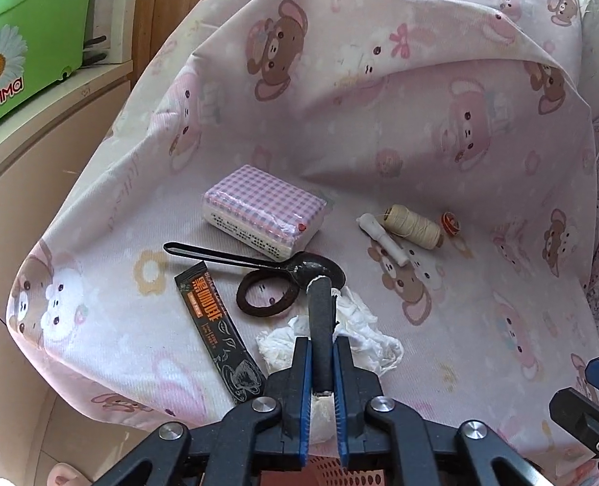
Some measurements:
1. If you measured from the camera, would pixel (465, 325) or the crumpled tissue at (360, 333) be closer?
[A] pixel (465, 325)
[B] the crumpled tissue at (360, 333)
B
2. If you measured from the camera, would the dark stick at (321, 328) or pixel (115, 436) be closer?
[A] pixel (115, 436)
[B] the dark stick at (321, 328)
B
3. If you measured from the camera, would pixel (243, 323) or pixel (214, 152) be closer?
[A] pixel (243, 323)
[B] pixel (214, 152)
A
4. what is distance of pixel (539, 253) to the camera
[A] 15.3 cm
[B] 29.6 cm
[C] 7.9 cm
B
